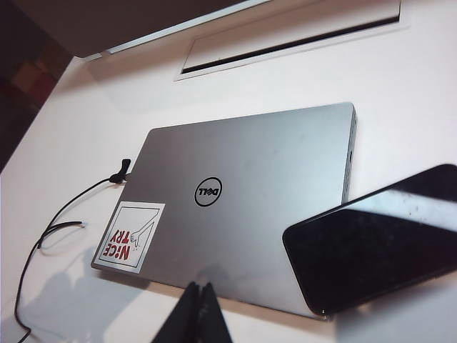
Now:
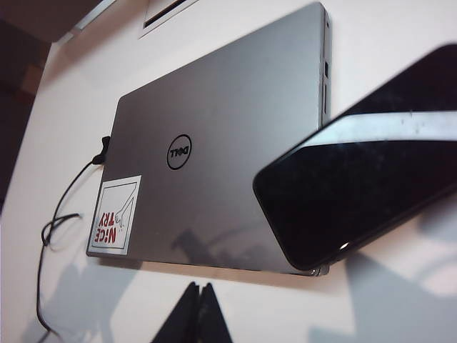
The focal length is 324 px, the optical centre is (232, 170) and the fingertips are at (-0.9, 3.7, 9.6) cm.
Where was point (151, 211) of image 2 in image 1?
[171, 238]
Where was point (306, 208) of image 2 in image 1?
[328, 265]
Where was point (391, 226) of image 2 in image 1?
[393, 292]
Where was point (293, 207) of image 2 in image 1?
[316, 262]
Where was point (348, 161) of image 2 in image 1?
[366, 235]
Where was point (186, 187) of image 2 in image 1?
[211, 225]
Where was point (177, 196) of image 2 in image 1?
[201, 230]
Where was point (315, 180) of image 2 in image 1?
[338, 244]
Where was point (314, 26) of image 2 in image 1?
[345, 122]
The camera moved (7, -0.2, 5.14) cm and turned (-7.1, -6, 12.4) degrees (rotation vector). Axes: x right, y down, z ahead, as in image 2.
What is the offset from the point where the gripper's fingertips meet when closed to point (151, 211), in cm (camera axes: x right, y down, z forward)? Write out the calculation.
Match in image 1: (171, 238)
Lens distortion: small
With the camera's turn undone = (171, 238) rotated by (7.1, 6, -12.4) degrees = (217, 204)
Parallax in x = 217 - 151 = 66 px
Pixels from centre = 217 - 232 = -15 px
Depth = (focal length * move right - pixels from centre * move ahead) / parallax = (324 * 7 - (-15) * 5.14) / 66 = (2268 - (-77.1)) / 66 = 2345.1 / 66 = 35.5 cm
Right of the camera = (x - centre x) * depth / focal length = (151 - 232) * 35.5 / 324 = -8.9 cm
Down from the camera = (y - centre y) * depth / focal length = (211 - 170) * 35.5 / 324 = 4.5 cm
Offset = (right, down, depth) - fingertips = (-8.9, 4.5, 35.5) - (-0.9, 3.7, 9.6) = (-8.0, 0.8, 25.9) cm
Would closing now pinch that exact spot? no
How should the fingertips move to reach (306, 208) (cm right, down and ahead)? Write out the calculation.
Match in image 1: (328, 265)
Lens distortion: small
With the camera's turn undone = (328, 265) rotated by (7.1, 6, -12.4) degrees = (378, 199)
Parallax in x = 378 - 306 = 72 px
Pixels from centre = 378 - 232 = 146 px
Depth = (focal length * move right - pixels from centre * move ahead) / parallax = (324 * 7 - 146 * 5.14) / 72 = (2268 - 750.44) / 72 = 1517.56 / 72 = 21.1 cm
Right of the camera = (x - centre x) * depth / focal length = (306 - 232) * 21.1 / 324 = 4.8 cm
Down from the camera = (y - centre y) * depth / focal length = (208 - 170) * 21.1 / 324 = 2.5 cm
Offset = (right, down, depth) - fingertips = (4.8, 2.5, 21.1) - (-0.9, 3.7, 9.6) = (5.7, -1.2, 11.5) cm
Would closing now pinch that exact spot? no
